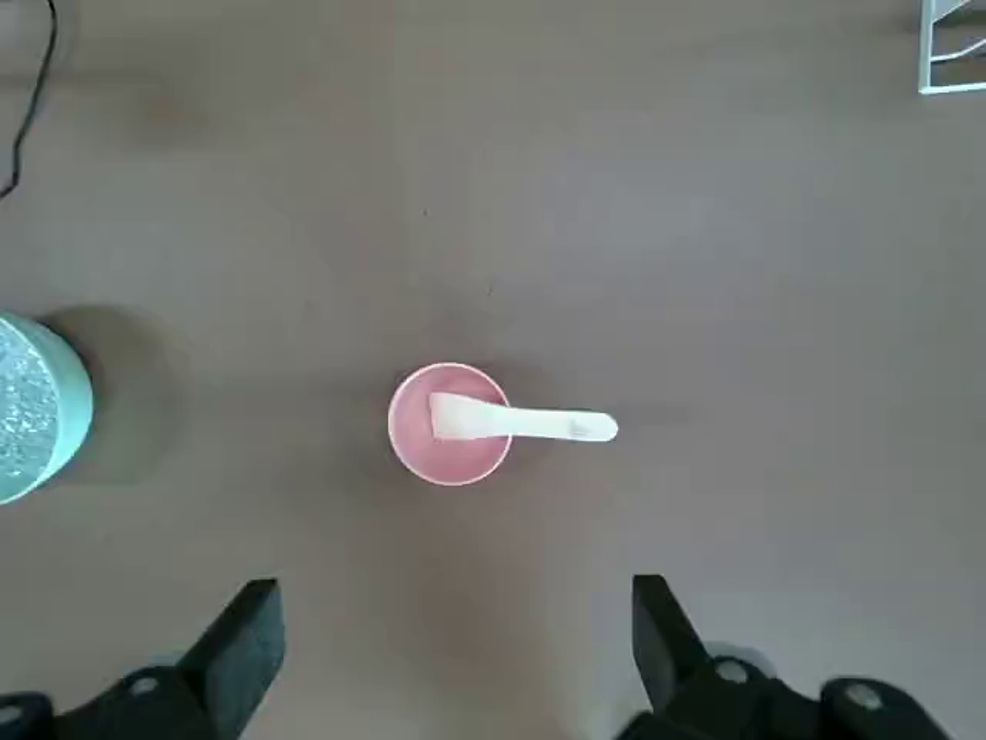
[request] The pink bowl at (413, 426) — how far ahead of the fingertips along the approach axis, in centimetres? Tell me briefly.
[reply] 44.0 centimetres along the approach axis.
[request] How far must the fingertips go to be at the spoon at (524, 420), in centimetres? Tell me briefly.
[reply] Close to 39.4 centimetres.
[request] Align with the pink bowl at (413, 426): left or right? Answer in a sentence.
[reply] For the pink bowl at (413, 426), it's left.
